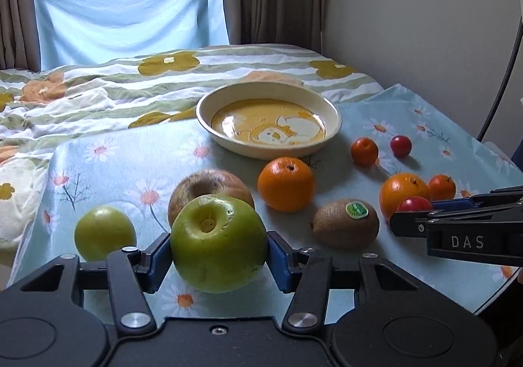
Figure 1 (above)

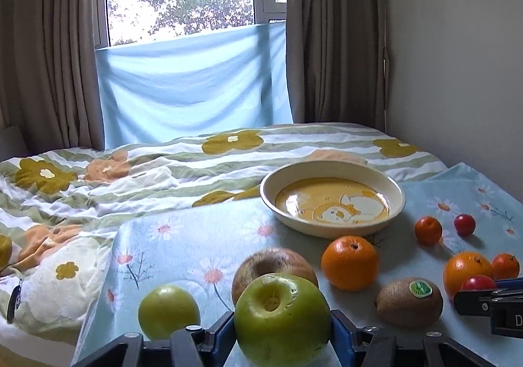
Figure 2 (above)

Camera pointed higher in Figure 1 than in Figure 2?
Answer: No.
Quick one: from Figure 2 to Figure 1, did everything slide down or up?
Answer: Up.
